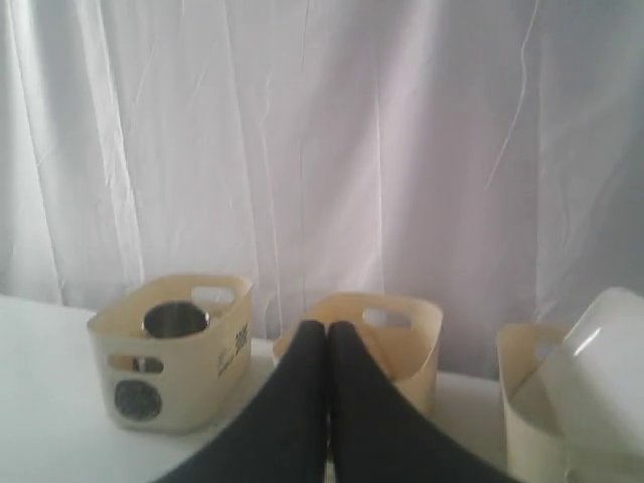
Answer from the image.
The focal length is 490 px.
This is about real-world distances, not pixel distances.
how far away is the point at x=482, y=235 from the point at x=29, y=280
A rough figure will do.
It's about 42 in.
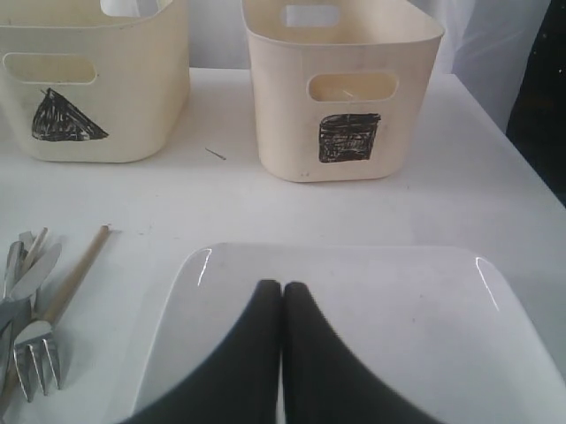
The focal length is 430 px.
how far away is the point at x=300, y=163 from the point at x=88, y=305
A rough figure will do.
It's about 9 in.
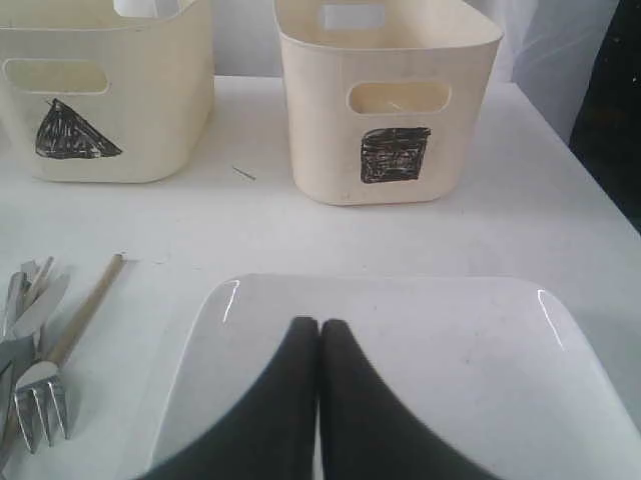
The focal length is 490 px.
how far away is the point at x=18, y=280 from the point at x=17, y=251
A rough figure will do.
It's about 3 in.
